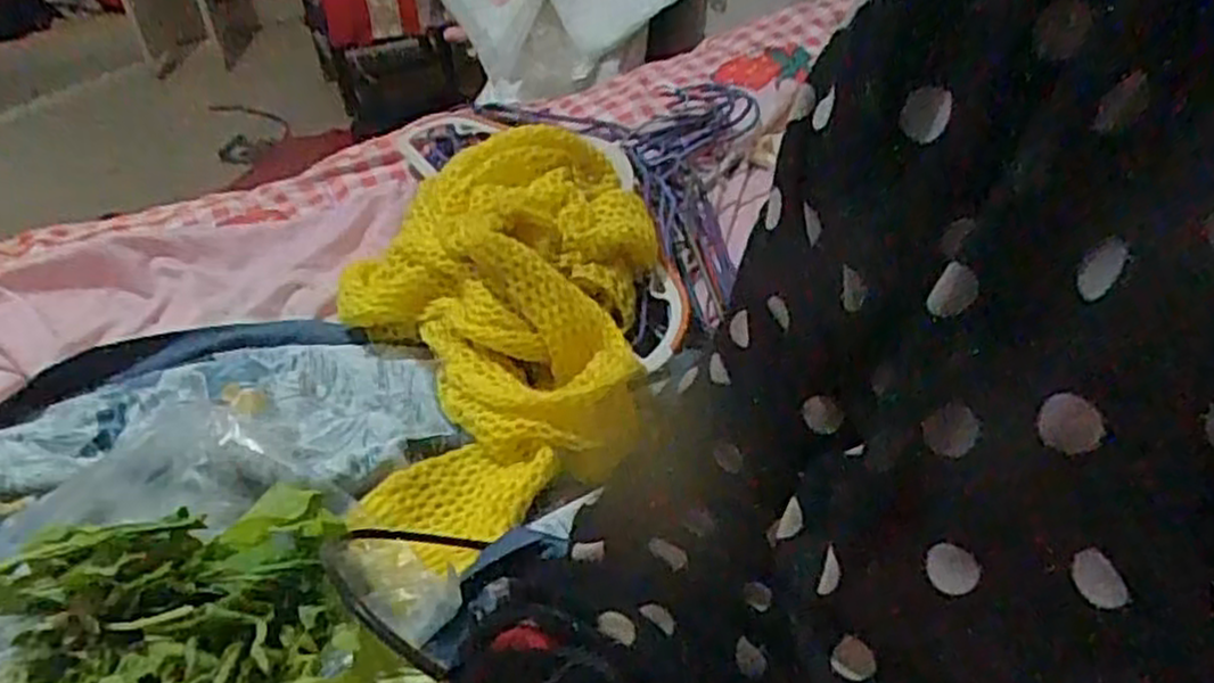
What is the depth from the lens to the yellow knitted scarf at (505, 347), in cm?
58.6
